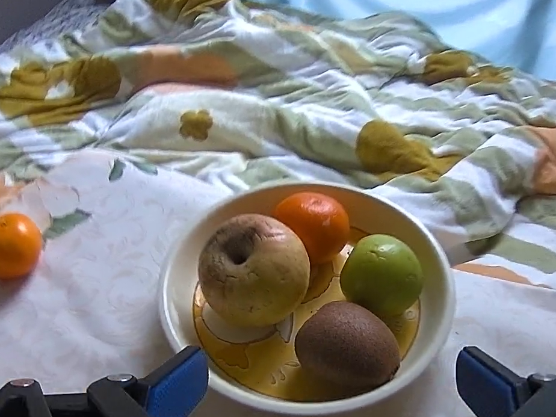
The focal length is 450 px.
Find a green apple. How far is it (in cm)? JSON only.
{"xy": [381, 277], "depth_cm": 27.2}
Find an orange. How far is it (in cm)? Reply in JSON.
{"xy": [321, 222], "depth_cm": 30.6}
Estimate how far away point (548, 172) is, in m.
0.710
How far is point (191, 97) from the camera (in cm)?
78.4
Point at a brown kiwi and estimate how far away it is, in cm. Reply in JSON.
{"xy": [344, 345], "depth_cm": 24.4}
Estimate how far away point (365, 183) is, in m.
0.696
